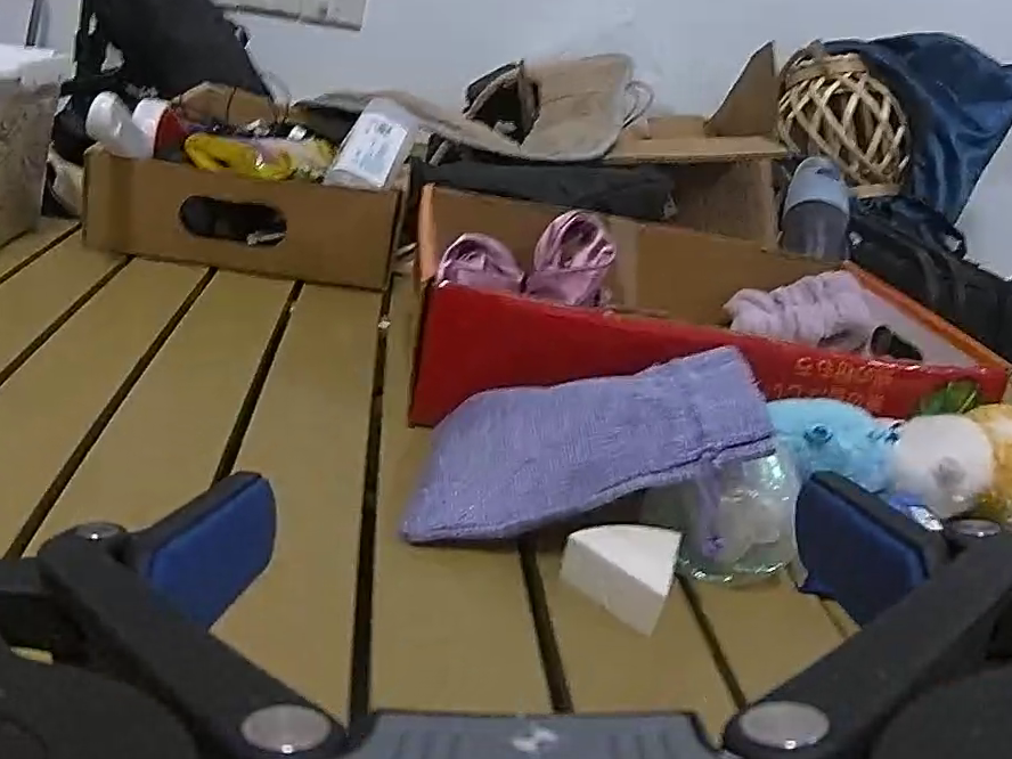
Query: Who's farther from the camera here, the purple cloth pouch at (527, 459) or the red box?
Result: The red box
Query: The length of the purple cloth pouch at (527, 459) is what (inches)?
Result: Around 5.2 inches
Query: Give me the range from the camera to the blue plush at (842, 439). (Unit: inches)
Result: Around 13.3 inches
